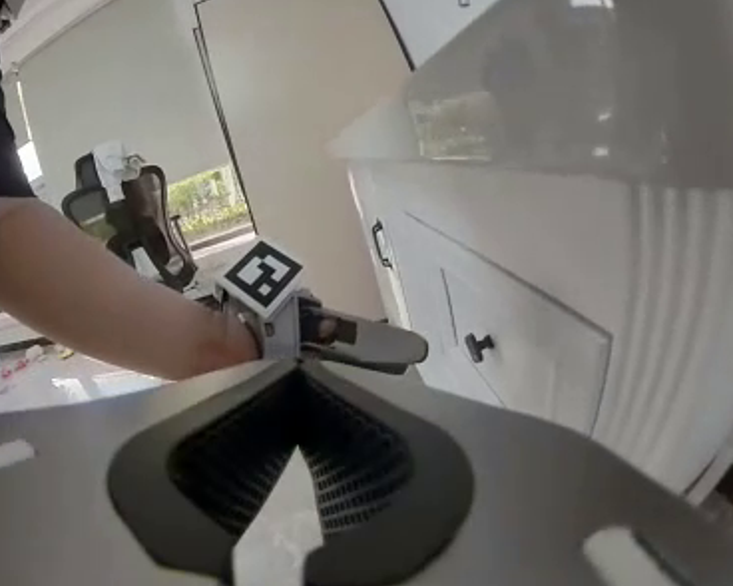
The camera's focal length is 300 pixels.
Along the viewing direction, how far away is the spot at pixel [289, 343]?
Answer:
That's 24.3 cm.
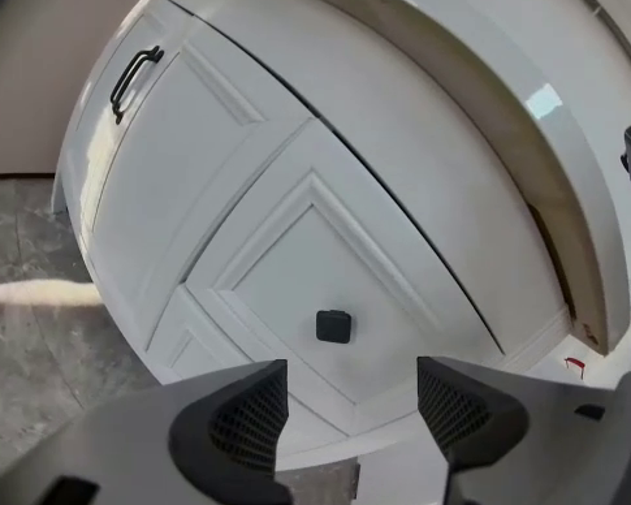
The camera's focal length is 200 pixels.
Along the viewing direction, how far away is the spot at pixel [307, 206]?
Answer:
That's 17.3 cm.
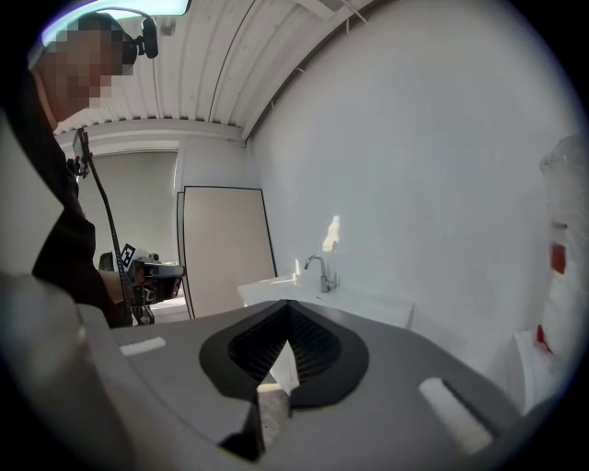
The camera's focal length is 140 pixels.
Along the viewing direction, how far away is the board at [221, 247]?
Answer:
That's 130.8 cm.
